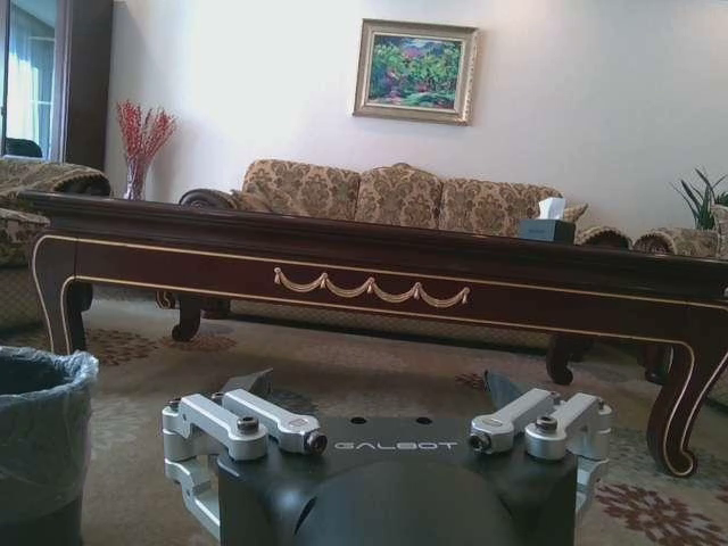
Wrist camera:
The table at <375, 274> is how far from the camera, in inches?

40.6 inches.

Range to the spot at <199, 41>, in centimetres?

314.5 centimetres.

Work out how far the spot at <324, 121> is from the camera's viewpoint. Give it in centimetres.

312.1 centimetres.

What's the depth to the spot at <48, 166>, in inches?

69.8 inches.

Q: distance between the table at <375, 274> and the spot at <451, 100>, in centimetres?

241.7 centimetres.

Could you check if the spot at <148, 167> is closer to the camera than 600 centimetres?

Yes.

